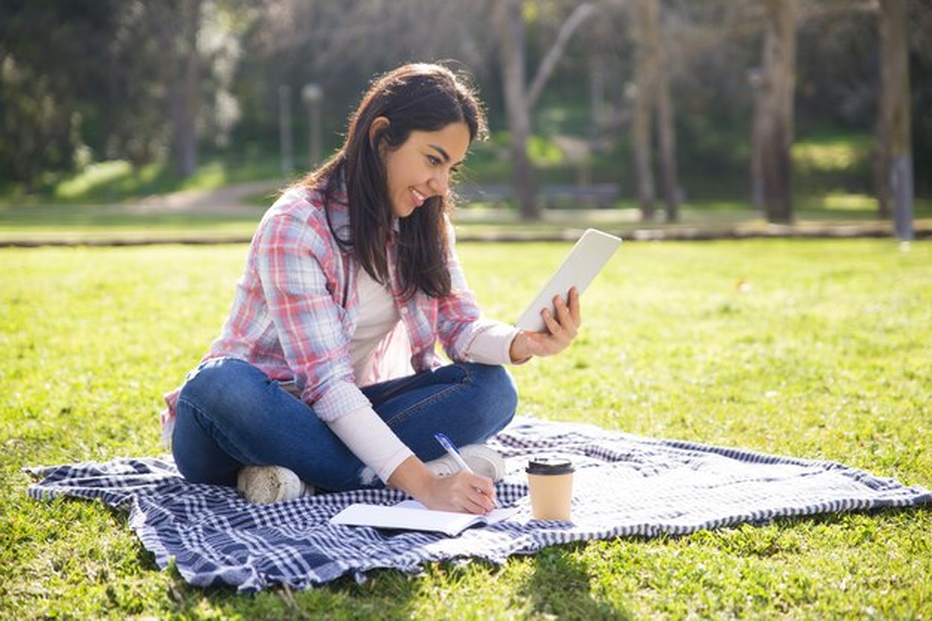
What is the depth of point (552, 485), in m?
3.326
